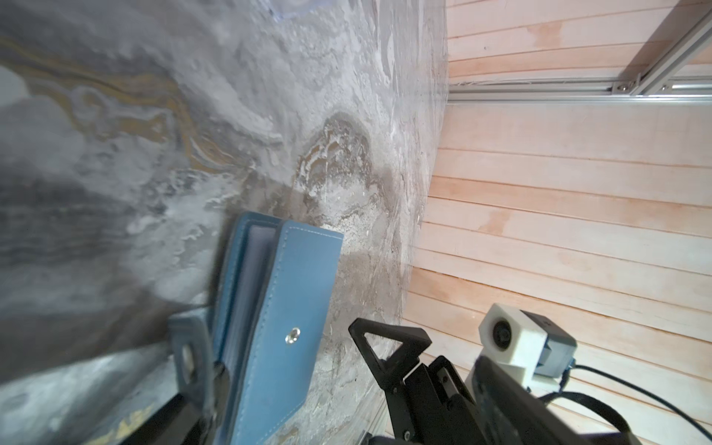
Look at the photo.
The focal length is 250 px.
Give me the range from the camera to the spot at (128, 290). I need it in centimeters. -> 7.9
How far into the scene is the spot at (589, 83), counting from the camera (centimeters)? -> 55.0
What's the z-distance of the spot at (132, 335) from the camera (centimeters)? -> 8.2
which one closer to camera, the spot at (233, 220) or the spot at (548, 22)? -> spot at (233, 220)
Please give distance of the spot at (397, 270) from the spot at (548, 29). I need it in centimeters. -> 50.8
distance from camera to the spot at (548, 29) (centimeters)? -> 46.7
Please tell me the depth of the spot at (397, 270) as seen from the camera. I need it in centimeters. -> 45.4
